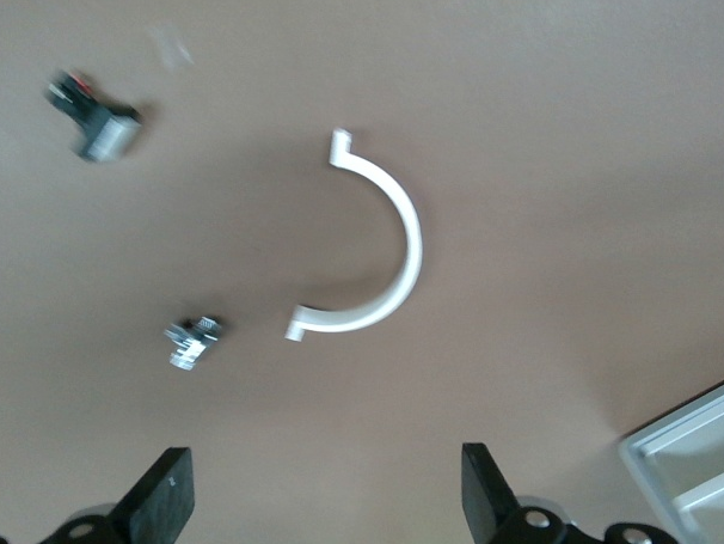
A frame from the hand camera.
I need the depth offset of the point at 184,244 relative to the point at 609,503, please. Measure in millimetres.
-96mm
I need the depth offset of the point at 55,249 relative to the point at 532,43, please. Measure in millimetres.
91mm
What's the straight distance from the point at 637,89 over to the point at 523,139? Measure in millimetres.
87mm
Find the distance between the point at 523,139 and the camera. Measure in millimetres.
367mm
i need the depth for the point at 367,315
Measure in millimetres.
422mm
